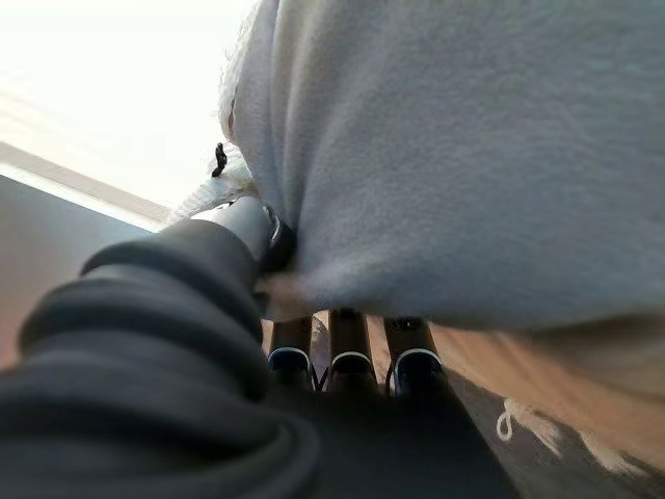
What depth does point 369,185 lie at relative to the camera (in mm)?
70

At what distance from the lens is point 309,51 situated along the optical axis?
0.07 m

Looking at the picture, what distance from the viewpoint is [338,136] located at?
2.86 inches

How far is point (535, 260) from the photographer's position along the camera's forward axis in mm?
54

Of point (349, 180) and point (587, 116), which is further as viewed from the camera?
point (349, 180)

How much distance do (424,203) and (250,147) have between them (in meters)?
0.06

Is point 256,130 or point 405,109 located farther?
point 256,130

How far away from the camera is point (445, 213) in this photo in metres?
0.06

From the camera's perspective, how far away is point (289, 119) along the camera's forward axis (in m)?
0.08

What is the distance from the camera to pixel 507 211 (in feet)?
0.18

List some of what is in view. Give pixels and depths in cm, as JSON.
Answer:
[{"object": "cushion", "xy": [468, 157], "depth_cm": 5.6}]

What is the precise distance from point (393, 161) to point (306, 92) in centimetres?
2.8

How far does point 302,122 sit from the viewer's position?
7.8 centimetres

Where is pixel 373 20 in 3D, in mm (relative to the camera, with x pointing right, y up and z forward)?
(14, 46, 60)

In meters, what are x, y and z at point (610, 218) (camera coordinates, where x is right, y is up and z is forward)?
(0.049, 0.005, 0.047)

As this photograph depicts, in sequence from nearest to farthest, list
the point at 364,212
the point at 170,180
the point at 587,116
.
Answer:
the point at 587,116 → the point at 364,212 → the point at 170,180

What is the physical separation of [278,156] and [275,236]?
0.02 meters
